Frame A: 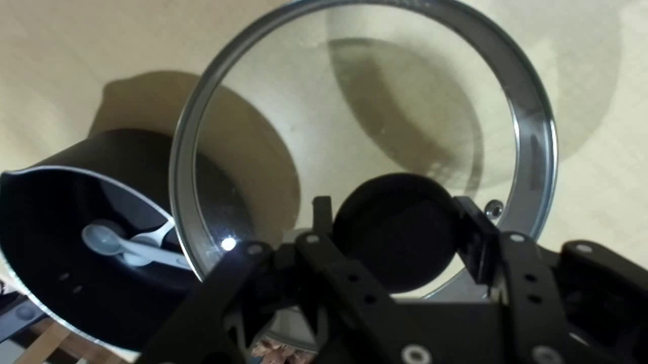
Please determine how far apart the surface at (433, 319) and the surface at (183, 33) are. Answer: Around 29.3 cm.
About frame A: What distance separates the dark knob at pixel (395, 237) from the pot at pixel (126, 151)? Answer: Around 24.2 cm.
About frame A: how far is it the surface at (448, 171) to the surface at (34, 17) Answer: Around 37.3 cm.
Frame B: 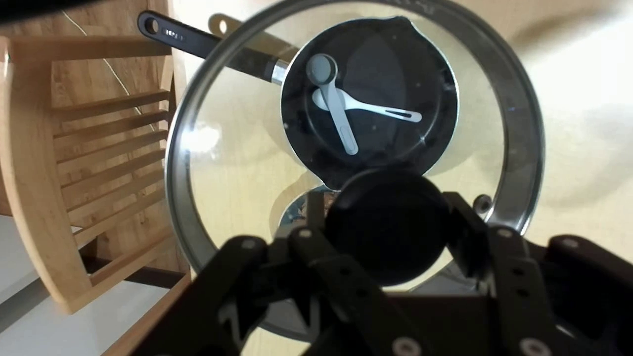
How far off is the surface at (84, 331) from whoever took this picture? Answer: Around 149.7 cm.
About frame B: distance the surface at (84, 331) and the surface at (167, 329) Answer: Around 179.7 cm.
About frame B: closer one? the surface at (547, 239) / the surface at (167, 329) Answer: The surface at (167, 329).
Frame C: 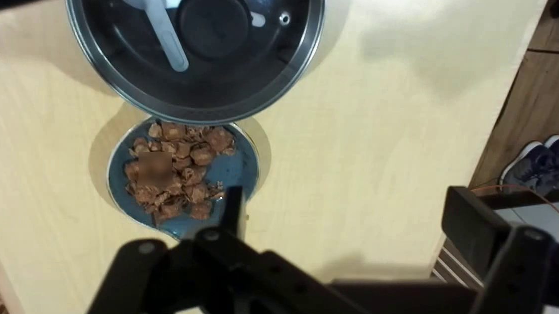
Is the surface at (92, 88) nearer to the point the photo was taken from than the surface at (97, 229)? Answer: Yep.
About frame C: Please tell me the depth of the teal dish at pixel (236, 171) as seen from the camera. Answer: Around 48.3 cm.
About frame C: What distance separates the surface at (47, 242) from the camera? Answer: Around 48.4 cm.
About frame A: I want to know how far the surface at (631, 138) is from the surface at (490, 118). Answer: Around 10.0 cm.
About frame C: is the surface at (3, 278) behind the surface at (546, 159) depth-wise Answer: Nope.
